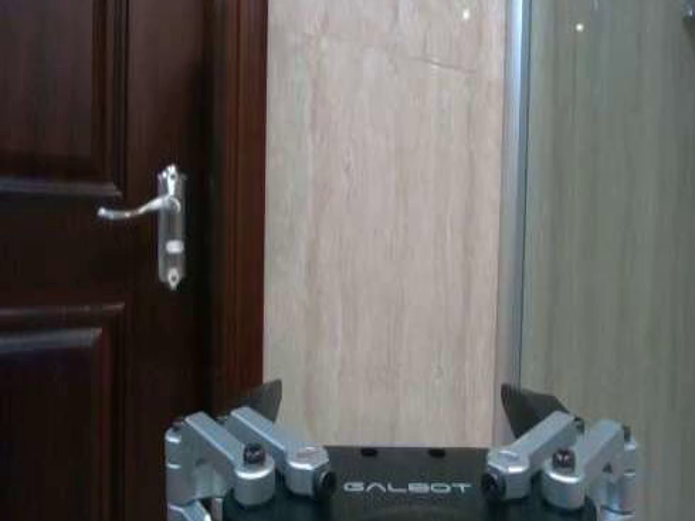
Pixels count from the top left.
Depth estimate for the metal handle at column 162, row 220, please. 28.4 inches
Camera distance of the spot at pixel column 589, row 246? 29.6 inches
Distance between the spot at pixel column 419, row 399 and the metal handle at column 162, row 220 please 19.3 inches
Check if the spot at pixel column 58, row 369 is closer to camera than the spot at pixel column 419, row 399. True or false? True
